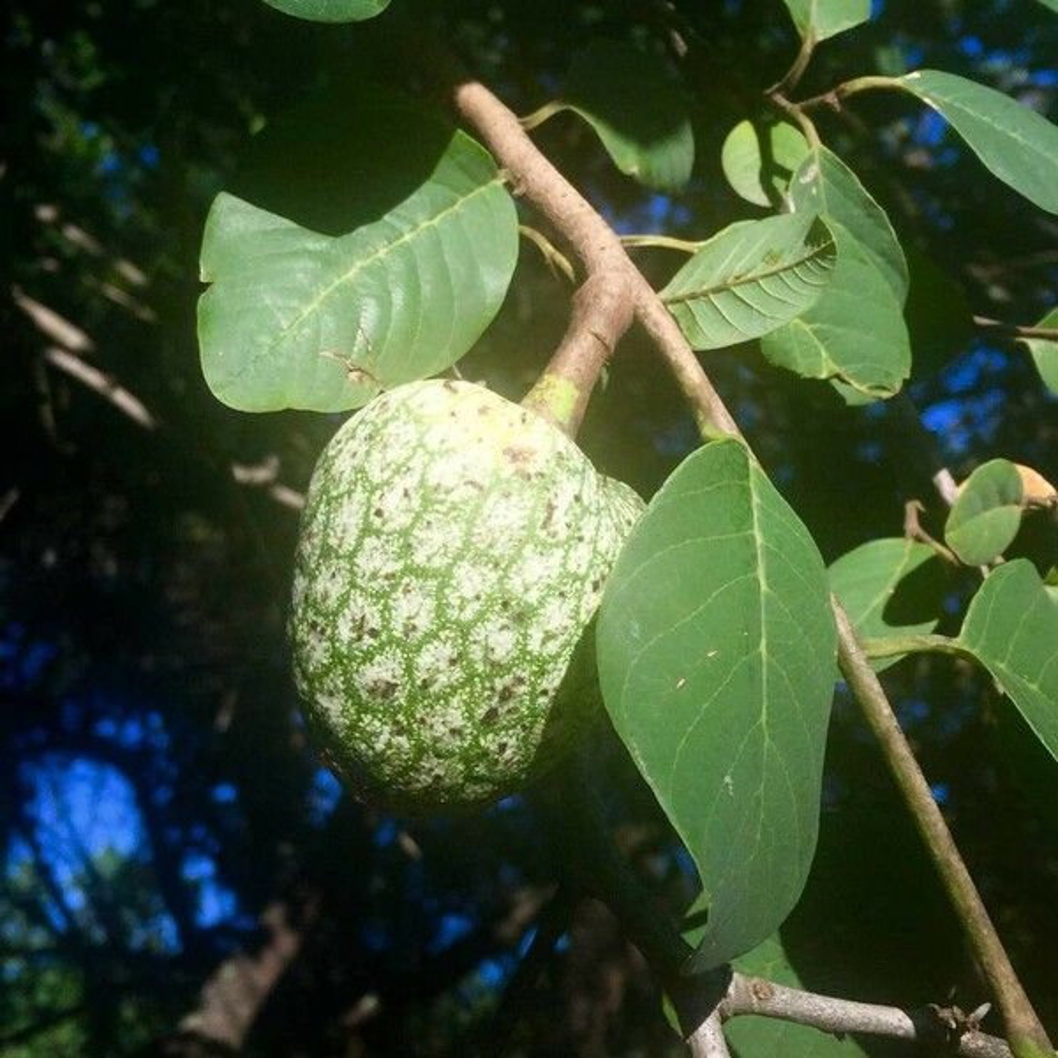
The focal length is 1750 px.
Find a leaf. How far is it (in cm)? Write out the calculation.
Location: (725, 683)
Opposite edges: (704, 450), (746, 947)
Size in the image = sqrt((746 - 704)^2 + (947 - 450)^2) = 499 px
True size ≈ 8.9 cm
Distance = focal length * true size / size in the image = 1750 * 8.9 / 499 = 31.2 cm
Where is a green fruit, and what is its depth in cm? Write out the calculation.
Location: (450, 593)
Opposite edges: (425, 808), (475, 388)
Size in the image = sqrt((475 - 425)^2 + (808 - 388)^2) = 423 px
True size ≈ 8.1 cm
Distance = focal length * true size / size in the image = 1750 * 8.1 / 423 = 33.5 cm
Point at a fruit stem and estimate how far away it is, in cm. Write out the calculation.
Location: (582, 351)
Opposite edges: (551, 420), (618, 274)
Size in the image = sqrt((618 - 551)^2 + (420 - 274)^2) = 161 px
True size ≈ 3.3 cm
Distance = focal length * true size / size in the image = 1750 * 3.3 / 161 = 35.9 cm
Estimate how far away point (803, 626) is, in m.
0.318
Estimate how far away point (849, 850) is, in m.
0.421
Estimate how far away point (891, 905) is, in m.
0.411
